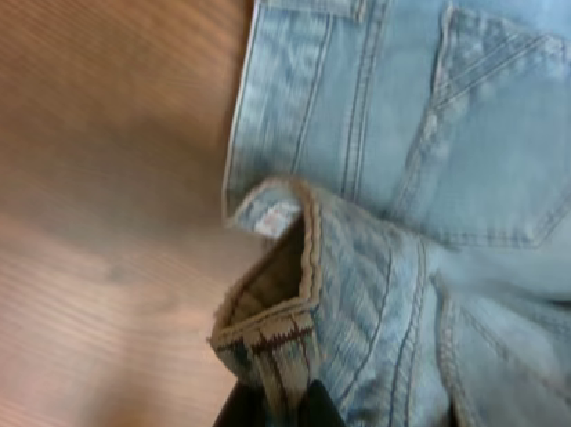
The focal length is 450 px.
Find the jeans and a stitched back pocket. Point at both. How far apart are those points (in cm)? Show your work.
Jeans: pixel (498, 115), depth ≈ 26.5 cm
Stitched back pocket: pixel (506, 155), depth ≈ 27.4 cm
Gap across the image ≈ 2.4 cm
Depth gap = 27.4 - 26.5 = 0.9 cm
Straight-line distance = √(gap across the image² + depth gap²) = √(2.4² + 0.9²) = 2.6 cm
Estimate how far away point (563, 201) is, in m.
0.29
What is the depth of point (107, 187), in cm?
25.0
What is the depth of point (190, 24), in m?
0.23
